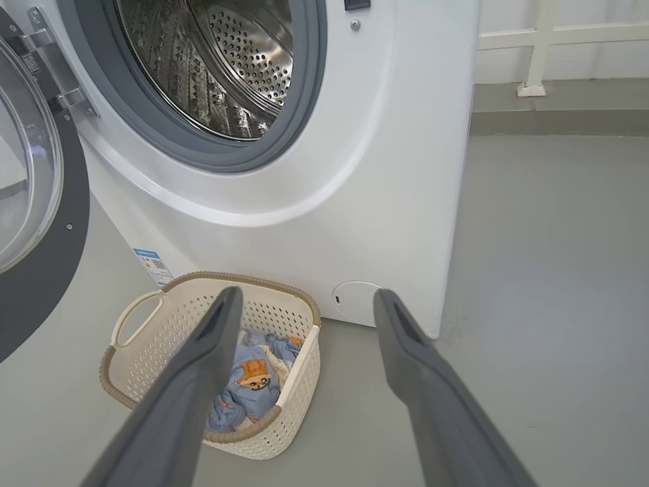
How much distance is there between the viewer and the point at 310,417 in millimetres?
462

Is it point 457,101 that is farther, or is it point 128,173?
point 128,173

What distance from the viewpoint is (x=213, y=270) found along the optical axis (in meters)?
0.577

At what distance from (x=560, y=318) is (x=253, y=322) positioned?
469 millimetres

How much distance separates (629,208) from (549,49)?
518mm

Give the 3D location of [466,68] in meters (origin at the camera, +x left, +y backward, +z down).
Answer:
(-0.107, -0.259, -0.132)

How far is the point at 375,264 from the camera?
0.436 metres

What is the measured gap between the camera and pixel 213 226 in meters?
0.491

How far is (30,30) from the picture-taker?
0.349 meters

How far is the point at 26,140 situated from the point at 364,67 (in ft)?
1.314

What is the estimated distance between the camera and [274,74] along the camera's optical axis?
0.610 m

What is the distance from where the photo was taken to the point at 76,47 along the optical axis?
1.185 feet

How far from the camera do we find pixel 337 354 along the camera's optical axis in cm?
52.9

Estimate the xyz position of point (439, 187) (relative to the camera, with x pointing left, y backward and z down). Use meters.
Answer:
(-0.109, -0.333, -0.054)

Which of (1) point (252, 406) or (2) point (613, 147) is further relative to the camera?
(2) point (613, 147)

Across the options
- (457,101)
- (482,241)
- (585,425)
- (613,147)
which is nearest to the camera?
(457,101)

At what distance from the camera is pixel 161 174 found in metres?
0.468

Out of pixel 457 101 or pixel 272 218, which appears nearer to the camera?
pixel 457 101

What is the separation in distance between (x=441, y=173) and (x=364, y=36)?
0.447 feet

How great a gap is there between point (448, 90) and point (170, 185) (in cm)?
38.6

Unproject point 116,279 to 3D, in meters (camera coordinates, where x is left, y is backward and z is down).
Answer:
(0.480, -0.738, 0.084)

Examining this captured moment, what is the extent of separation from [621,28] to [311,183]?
93.3cm

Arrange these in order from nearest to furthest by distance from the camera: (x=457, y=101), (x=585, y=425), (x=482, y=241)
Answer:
(x=457, y=101) → (x=585, y=425) → (x=482, y=241)
